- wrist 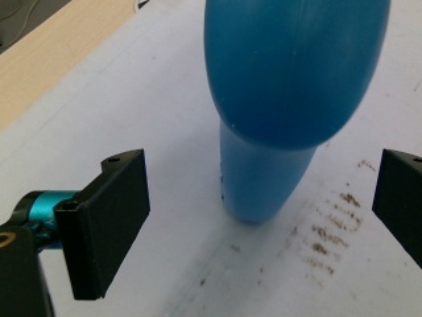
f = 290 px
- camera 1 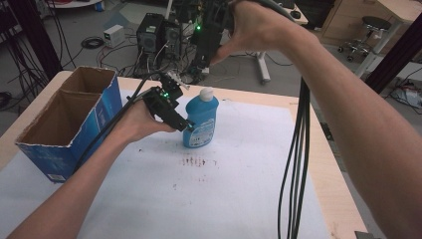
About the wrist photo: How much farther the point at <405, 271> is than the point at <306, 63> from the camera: 11.8 cm.
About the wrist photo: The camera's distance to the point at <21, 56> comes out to 31.7 cm.
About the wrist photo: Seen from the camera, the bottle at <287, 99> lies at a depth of 7.8 cm.
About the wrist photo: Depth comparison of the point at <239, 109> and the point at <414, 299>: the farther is the point at <414, 299>.
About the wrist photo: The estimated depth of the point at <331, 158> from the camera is 22.6 cm.
